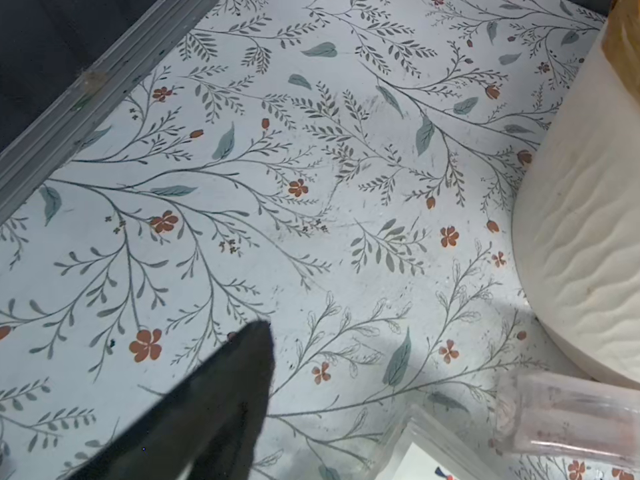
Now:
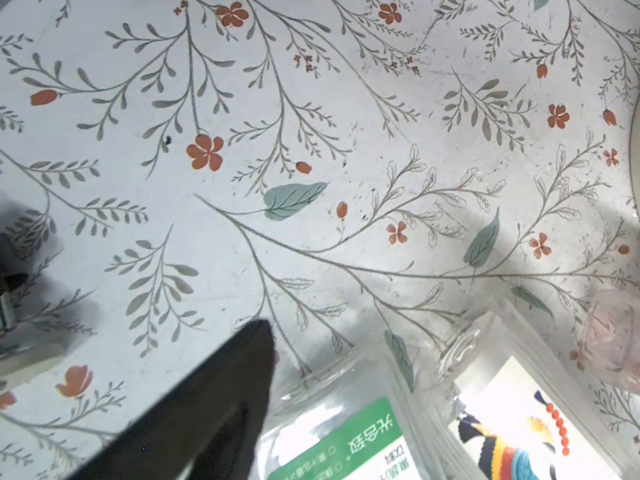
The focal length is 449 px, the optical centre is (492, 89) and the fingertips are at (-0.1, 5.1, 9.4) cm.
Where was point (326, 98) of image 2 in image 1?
[250, 271]
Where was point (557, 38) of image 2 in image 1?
[439, 173]
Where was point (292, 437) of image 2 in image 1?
out of view
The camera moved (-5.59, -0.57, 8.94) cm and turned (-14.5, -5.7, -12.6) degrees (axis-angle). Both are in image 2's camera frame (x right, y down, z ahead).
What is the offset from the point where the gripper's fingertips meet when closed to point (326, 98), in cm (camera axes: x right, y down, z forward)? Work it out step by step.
In image 1: (250, 271)
Lens distortion: small
Corrected for the turn = (250, 271) rotated by (14.5, 5.7, 12.6) degrees = (297, 98)
Disparity in x = 297 - 326 = -29 px
Pixels from centre = 297 - 492 = -195 px
Depth = (focal length * move right - pixels from centre * move ahead) / disparity = (449 * (-5.59) - (-195) * 8.94) / (-29) = (-2509.91 - (-1743.3)) / (-29) = -766.61 / (-29) = 26.4 cm
Right of the camera = (x - centre x) * depth / focal length = (326 - 492) * 26.4 / 449 = -9.8 cm
Down from the camera = (y - centre y) * depth / focal length = (98 - 89) * 26.4 / 449 = 0.5 cm
From the fingertips = (right, down, depth) - fingertips = (-9.8, 0.5, 26.4) - (-0.1, 5.1, 9.4) = (-9.7, -4.6, 17.0) cm
Between the fingers? no
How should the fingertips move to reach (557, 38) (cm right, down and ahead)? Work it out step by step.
In image 1: (439, 173)
Lens distortion: small
Corrected for the turn = (439, 173) rotated by (14.5, 5.7, 12.6) degrees = (480, 51)
Disparity in x = 480 - 557 = -77 px
Pixels from centre = 480 - 492 = -12 px
Depth = (focal length * move right - pixels from centre * move ahead) / disparity = (449 * (-5.59) - (-12) * 8.94) / (-77) = (-2509.91 - (-107.28)) / (-77) = -2402.63 / (-77) = 31.2 cm
Right of the camera ~ 4.5 cm
Down from the camera ~ -3.3 cm
From the fingertips = (right, down, depth) - fingertips = (4.5, -3.3, 31.2) - (-0.1, 5.1, 9.4) = (4.6, -8.4, 21.8) cm
Between the fingers? no
